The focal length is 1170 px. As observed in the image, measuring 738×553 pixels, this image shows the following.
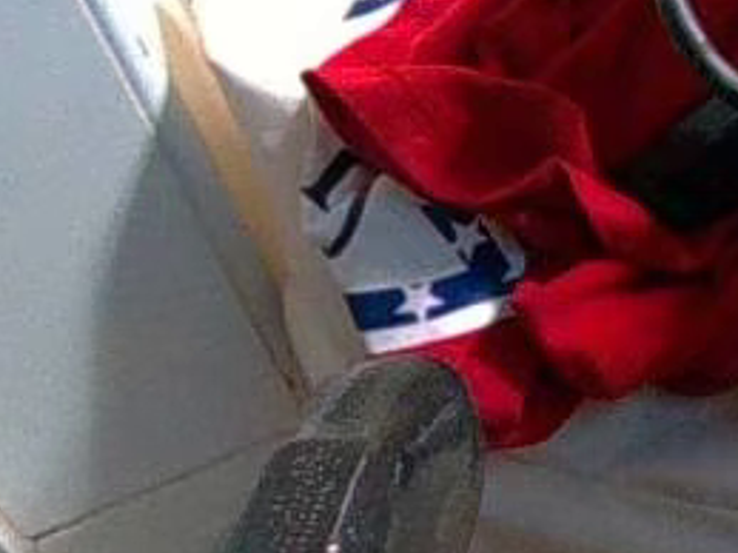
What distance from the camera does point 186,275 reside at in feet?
1.396

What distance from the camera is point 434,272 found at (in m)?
0.303

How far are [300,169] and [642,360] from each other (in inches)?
4.51

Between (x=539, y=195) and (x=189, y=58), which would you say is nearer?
(x=539, y=195)

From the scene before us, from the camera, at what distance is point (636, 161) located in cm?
28.5

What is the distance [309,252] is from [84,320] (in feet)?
0.359

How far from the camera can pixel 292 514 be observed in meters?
0.072

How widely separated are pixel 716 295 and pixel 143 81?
197 millimetres

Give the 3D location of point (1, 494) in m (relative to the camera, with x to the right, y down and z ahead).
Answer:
(-0.138, 0.084, 0.465)

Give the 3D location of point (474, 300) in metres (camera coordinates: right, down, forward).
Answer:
(0.028, 0.007, 0.302)

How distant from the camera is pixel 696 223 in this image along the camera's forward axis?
0.279 meters

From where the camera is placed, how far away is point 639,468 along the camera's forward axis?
11.95 inches

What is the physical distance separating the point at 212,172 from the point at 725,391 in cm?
19.7

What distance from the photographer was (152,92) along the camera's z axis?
0.383m

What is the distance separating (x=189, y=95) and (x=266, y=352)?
10.7 centimetres

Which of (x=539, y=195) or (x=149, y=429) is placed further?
(x=149, y=429)

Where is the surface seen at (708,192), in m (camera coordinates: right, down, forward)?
(0.083, -0.020, 0.273)

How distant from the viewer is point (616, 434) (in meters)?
0.305

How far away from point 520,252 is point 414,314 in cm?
3.2

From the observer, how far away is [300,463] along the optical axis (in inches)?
3.05
